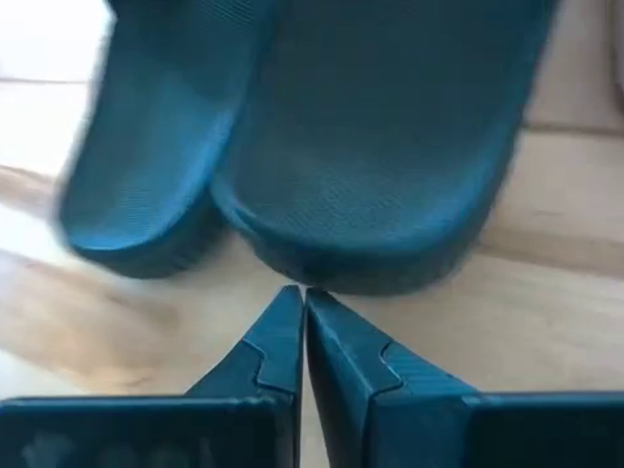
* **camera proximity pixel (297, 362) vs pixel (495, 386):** pixel (297, 362)
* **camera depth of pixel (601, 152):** 14 centimeters
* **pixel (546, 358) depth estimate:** 12 centimeters
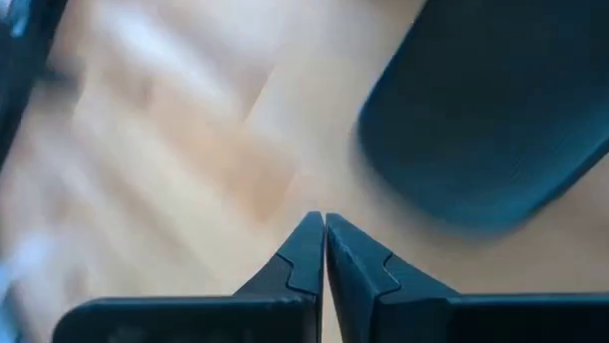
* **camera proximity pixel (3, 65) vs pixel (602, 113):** pixel (602, 113)
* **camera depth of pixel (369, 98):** 15 centimeters
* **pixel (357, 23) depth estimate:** 17 centimeters
